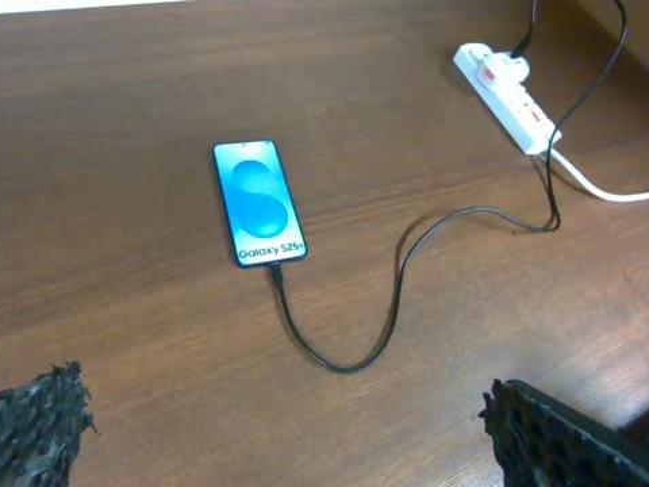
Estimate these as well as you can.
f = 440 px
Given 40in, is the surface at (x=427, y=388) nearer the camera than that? Yep.
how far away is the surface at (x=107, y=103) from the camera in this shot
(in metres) 0.502m.
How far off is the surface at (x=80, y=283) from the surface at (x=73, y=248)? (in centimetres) 3.9cm.
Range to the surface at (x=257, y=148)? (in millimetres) 516mm.
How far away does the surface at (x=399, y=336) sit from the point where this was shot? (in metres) 0.455m.
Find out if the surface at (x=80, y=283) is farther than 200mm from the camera Yep.
